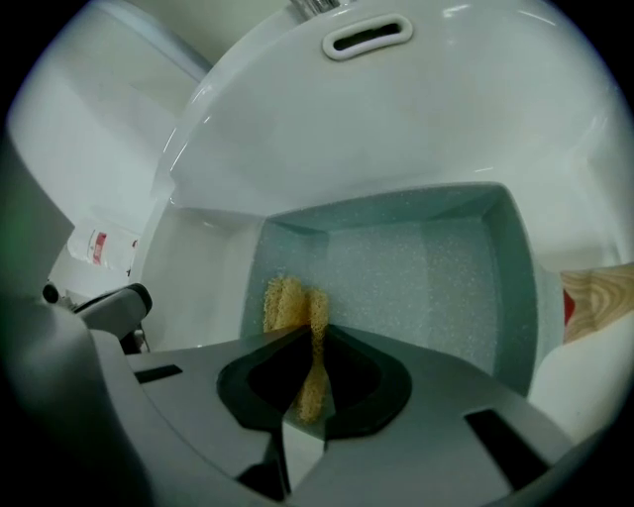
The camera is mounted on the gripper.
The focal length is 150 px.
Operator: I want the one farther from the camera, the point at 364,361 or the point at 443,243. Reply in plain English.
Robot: Measured from the camera, the farther of the point at 364,361 and the point at 443,243 is the point at 443,243.
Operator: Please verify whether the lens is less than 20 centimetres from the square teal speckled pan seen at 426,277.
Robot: yep
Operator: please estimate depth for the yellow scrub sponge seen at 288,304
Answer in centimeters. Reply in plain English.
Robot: The depth of the yellow scrub sponge seen at 288,304 is 11.0 centimetres.
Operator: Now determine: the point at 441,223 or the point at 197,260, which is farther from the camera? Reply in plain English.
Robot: Seen from the camera, of the point at 441,223 and the point at 197,260 the further one is the point at 197,260.
